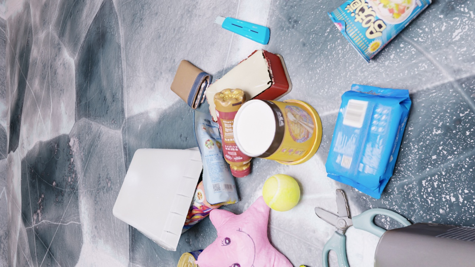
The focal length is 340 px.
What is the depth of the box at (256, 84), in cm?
66.5
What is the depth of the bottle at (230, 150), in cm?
64.0
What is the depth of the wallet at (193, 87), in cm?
82.3
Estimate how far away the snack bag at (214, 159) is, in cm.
68.7
